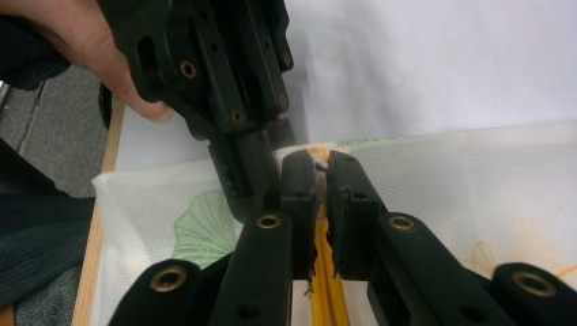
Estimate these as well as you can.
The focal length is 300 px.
Check which of pixel (276, 218) and the point at (320, 285) is farther from the camera.
point at (320, 285)

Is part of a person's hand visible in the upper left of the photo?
Yes, it is.

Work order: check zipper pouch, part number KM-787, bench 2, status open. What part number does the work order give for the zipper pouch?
The part number is KM-787.

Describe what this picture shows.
Black gripper jaws are over a yellow zipper on white fabric with leaf outlines, while a person's hand is beside another black device at the upper left.

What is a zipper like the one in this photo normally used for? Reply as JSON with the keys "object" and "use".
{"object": "zipper", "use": "opening and closing a piece of fabric"}

